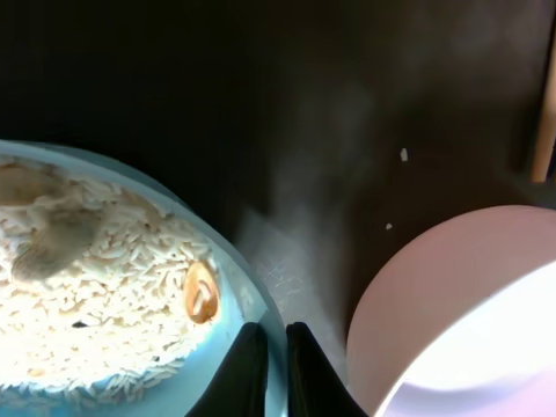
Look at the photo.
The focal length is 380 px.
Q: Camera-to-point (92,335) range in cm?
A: Depth: 11 centimetres.
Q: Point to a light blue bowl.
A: (246,302)
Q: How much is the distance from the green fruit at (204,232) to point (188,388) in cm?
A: No green fruit in view, so I can't say.
